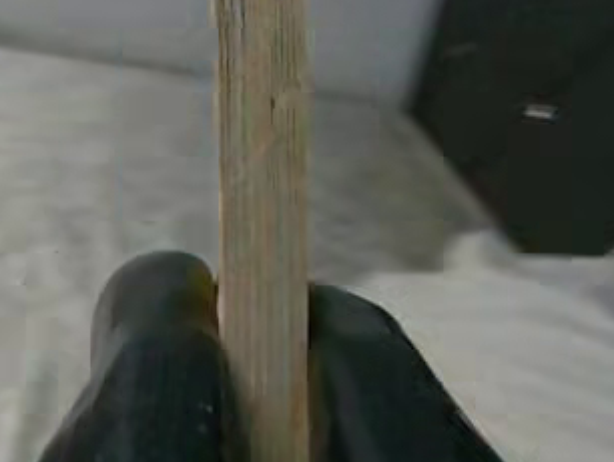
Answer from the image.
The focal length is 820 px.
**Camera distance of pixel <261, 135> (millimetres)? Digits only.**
79

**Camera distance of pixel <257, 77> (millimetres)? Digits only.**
81

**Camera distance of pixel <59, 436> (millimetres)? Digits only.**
67

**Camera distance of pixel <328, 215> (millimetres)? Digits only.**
1041

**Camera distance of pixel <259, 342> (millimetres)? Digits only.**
74

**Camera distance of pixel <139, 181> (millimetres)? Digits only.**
997

